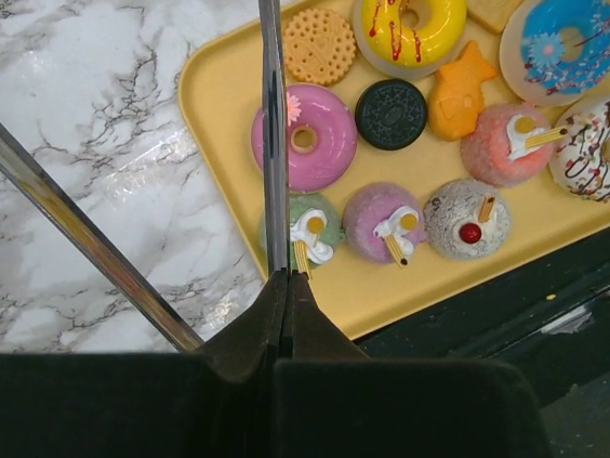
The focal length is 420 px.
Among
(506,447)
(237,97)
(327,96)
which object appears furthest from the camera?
(237,97)

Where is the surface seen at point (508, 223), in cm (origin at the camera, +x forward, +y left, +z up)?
(27.4, -13.3, 0.4)

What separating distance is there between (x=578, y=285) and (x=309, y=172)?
0.225 metres

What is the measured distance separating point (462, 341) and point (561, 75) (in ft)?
0.640

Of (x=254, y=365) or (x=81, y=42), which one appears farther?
(x=81, y=42)

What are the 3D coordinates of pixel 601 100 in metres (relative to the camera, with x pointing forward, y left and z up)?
(0.260, -0.185, 0.080)

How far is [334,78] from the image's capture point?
26.9 cm

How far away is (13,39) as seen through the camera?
0.273 metres

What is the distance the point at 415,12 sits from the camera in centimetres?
26.4

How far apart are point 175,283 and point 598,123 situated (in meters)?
0.298

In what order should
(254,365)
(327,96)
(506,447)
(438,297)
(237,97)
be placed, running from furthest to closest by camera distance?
(438,297), (237,97), (327,96), (254,365), (506,447)

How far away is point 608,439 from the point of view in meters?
0.339

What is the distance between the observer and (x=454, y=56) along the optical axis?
27.7 centimetres

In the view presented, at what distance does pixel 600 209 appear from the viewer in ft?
0.987

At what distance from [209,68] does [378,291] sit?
0.633ft

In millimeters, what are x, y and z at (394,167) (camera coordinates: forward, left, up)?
(292, -62, 42)

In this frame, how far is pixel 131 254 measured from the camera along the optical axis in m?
0.303

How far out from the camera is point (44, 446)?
0.030 meters

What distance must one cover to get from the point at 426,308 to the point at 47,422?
1.016 feet

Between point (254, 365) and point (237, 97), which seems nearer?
point (254, 365)

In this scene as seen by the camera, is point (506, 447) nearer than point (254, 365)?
Yes

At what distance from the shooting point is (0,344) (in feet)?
1.028

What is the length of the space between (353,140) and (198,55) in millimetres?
111
